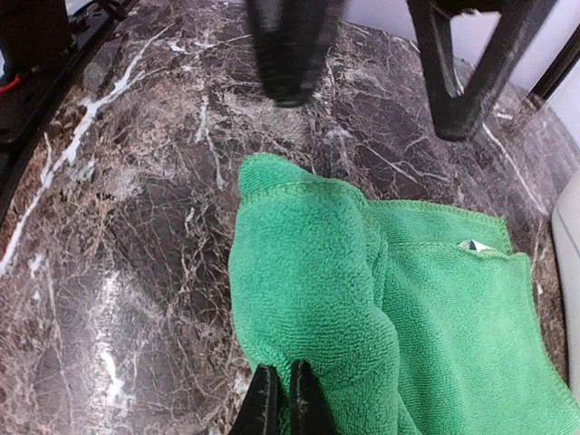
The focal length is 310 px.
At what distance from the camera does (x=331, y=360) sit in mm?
82

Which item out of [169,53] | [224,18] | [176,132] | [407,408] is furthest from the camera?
[224,18]

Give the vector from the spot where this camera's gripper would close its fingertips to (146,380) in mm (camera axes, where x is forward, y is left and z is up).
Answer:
(14, 56, -15)

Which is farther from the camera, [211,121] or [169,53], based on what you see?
[169,53]

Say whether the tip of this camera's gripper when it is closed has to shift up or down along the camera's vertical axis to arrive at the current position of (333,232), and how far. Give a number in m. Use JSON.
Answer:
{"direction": "up", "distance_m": 0.048}

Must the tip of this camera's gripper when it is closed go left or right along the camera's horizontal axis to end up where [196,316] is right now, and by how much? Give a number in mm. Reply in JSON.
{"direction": "left", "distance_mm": 38}

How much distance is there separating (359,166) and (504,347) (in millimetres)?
147

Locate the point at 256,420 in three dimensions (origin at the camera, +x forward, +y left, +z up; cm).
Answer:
(6.2, 0.6, -4.7)

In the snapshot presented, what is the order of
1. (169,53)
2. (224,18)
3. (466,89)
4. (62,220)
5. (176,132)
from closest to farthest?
(466,89)
(62,220)
(176,132)
(169,53)
(224,18)

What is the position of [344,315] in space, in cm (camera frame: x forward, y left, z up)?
(8.5, -1.8, -2.8)

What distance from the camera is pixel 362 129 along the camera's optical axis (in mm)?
217

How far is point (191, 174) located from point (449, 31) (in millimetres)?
147

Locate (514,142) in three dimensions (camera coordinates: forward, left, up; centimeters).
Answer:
(27.5, -26.2, 8.5)

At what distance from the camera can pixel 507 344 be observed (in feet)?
0.459

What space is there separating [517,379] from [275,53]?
0.202m

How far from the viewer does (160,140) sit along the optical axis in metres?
0.174

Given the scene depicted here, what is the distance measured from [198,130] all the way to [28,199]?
0.113 metres

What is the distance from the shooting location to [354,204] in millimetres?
104

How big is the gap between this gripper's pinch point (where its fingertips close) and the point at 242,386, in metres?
0.033

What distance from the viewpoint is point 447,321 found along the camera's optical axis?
0.138 m

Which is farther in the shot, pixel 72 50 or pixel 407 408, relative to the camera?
pixel 72 50

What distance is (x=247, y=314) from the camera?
95 mm

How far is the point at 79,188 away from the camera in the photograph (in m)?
0.146

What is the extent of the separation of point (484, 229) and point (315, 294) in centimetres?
16.2

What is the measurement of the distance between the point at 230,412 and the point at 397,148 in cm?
19.8

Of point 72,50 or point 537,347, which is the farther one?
point 72,50

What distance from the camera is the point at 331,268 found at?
0.091 m
